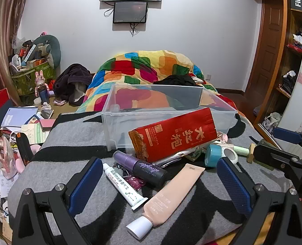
Ranking the surface at (189, 7) and the beige tube at pixel (171, 194) by depth, the farther comes out as the surface at (189, 7).
The surface at (244, 64) sits 186.0 centimetres from the camera.
From the purple bottle at pixel (142, 167) to the beige tube at pixel (171, 194) it is 5.2 centimetres.
Of the white tube at pixel (124, 183) and the red packet at pixel (173, 137), the camera is farther from the red packet.
From where the picture was taken, the surface at (150, 109) is about 38.3 centimetres away.
The purple bottle at pixel (142, 167) lies at roughly 17.9 centimetres from the camera.
The camera's distance to the surface at (229, 226) comes out to 11.5 centimetres.
